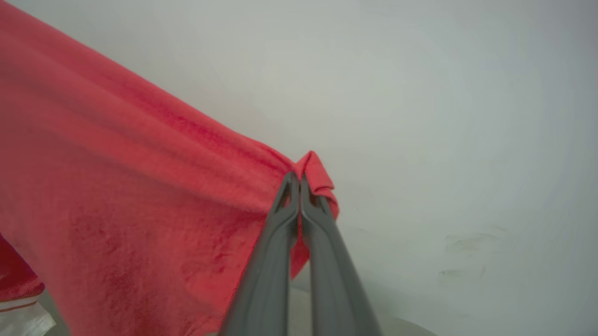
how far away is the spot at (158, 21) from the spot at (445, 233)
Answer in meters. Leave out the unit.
0.586

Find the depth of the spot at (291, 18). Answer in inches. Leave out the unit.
11.4

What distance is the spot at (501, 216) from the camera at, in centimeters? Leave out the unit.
37.7

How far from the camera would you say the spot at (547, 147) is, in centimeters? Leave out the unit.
31.0

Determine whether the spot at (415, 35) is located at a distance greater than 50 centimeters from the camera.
No

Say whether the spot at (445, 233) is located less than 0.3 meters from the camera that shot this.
No

